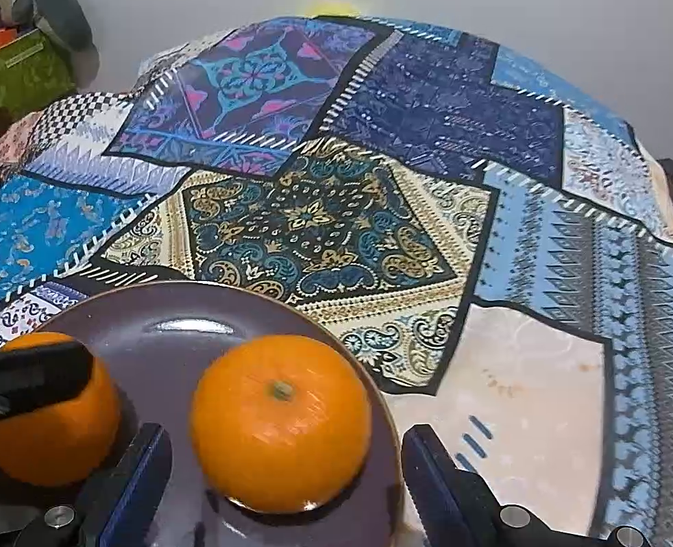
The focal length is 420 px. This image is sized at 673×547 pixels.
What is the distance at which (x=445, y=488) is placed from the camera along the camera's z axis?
3.23 inches

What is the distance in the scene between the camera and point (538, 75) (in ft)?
1.411

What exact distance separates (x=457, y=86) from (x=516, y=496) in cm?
38.0

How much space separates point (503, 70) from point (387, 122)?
200 millimetres

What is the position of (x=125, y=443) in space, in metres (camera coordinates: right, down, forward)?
(-0.091, 0.072, 0.156)

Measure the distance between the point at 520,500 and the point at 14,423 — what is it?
0.205 meters

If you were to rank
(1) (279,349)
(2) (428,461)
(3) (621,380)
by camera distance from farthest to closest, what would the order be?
(3) (621,380) > (1) (279,349) > (2) (428,461)

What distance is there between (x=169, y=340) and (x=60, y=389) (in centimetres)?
9.5

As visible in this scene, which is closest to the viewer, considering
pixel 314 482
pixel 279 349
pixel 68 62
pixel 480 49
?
pixel 314 482

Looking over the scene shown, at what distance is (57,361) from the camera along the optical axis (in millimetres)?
97

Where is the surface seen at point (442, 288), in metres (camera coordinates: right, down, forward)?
(0.064, 0.008, 0.250)

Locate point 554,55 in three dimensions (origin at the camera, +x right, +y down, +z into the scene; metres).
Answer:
(0.655, -0.655, 1.013)

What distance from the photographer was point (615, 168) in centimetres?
33.3

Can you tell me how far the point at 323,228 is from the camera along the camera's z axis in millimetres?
269

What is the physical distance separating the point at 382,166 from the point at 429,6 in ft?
3.318

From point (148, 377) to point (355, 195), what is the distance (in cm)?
17.6

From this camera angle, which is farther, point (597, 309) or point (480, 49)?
point (480, 49)

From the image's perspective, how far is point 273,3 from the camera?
1080 millimetres

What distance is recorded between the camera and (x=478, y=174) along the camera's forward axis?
0.315 metres

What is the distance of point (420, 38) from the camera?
18.23 inches

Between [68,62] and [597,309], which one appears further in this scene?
[68,62]

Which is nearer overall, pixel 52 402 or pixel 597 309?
pixel 52 402

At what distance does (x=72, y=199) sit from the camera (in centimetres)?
34.0
